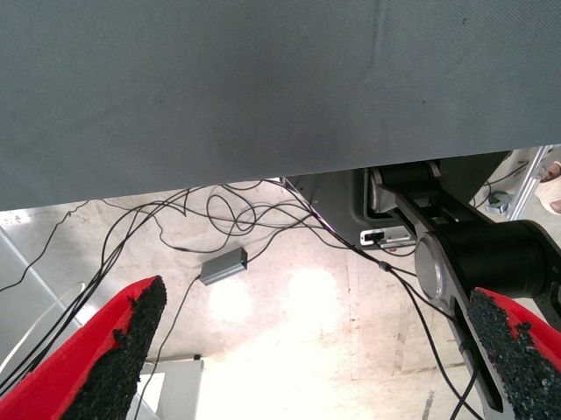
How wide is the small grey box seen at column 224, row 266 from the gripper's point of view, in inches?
Approximately 3.7 in.
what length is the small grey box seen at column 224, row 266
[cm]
Approximately 21.4 cm.
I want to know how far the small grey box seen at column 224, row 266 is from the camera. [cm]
It's roughly 141.1 cm from the lens.
